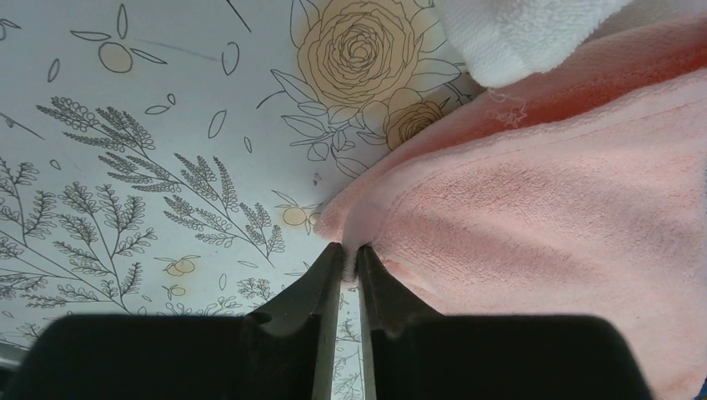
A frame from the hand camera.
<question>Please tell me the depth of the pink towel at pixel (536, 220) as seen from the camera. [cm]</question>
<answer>18 cm</answer>
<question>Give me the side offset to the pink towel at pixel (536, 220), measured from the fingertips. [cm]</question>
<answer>right by 9 cm</answer>
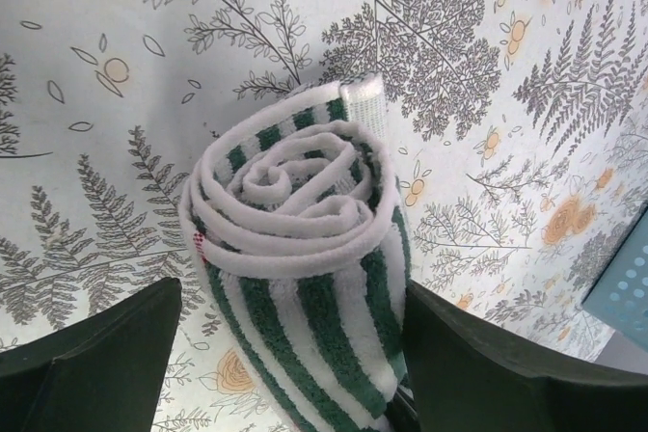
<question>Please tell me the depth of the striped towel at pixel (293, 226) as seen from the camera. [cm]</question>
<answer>11 cm</answer>
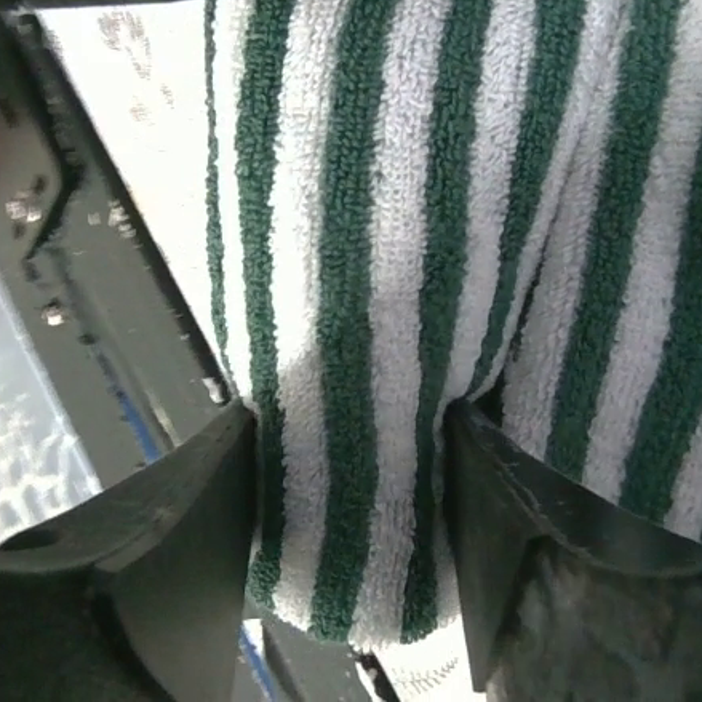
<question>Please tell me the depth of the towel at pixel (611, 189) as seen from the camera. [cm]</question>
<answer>13 cm</answer>
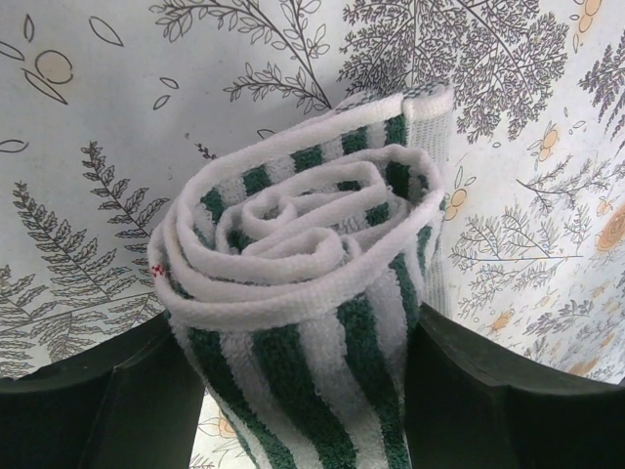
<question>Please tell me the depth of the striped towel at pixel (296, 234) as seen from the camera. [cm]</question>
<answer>10 cm</answer>
